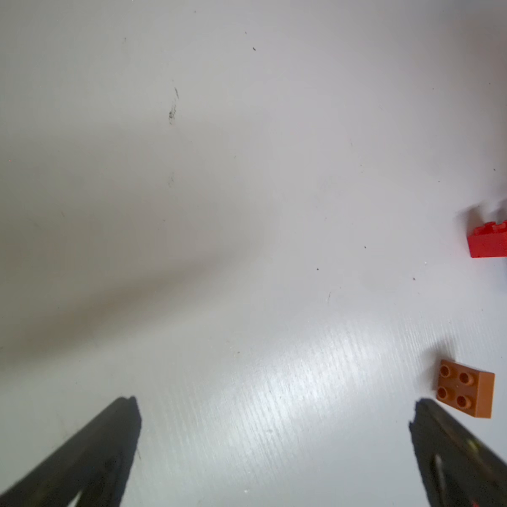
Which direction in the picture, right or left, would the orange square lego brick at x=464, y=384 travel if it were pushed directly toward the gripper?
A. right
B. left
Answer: B
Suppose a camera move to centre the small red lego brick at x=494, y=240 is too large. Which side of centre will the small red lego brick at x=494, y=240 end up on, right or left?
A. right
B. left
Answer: B
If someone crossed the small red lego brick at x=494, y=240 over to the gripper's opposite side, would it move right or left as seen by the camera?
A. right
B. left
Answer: B
